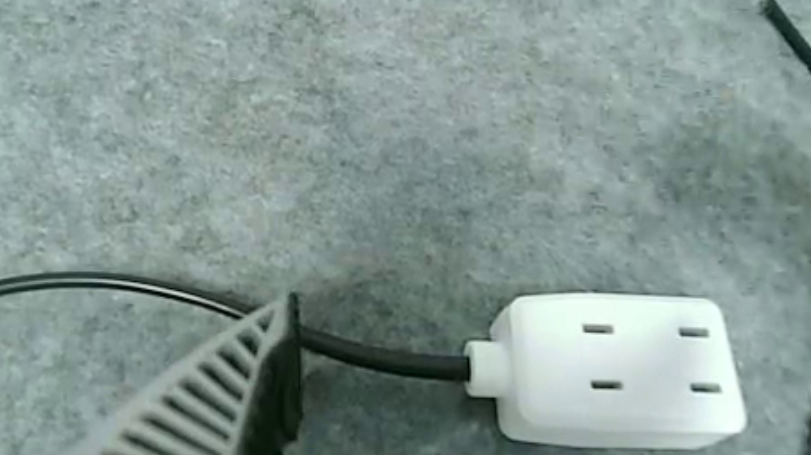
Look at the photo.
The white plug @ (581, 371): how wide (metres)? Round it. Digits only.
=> 0.03
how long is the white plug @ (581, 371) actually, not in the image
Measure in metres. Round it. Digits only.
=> 0.06
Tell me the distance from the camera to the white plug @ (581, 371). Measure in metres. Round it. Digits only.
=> 0.17
